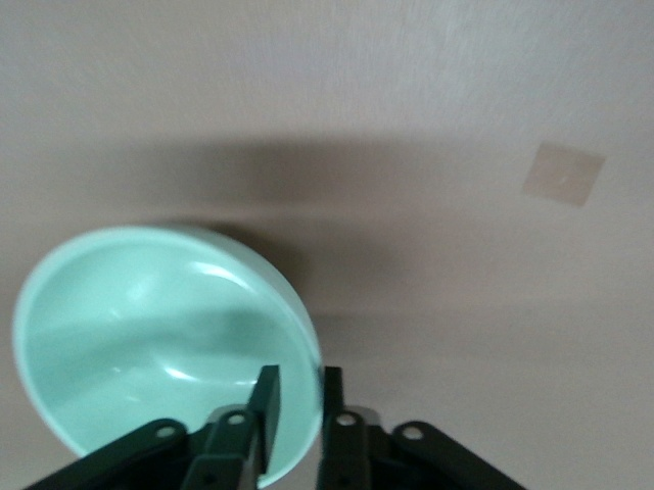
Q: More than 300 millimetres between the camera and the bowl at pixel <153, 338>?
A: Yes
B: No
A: B
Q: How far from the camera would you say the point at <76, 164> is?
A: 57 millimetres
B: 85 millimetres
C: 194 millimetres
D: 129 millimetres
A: C
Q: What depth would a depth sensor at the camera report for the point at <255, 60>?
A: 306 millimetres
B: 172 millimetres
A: B
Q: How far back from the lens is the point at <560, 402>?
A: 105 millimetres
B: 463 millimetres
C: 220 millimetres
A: C
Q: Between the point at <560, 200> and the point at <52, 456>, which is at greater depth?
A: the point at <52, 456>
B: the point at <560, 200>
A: A
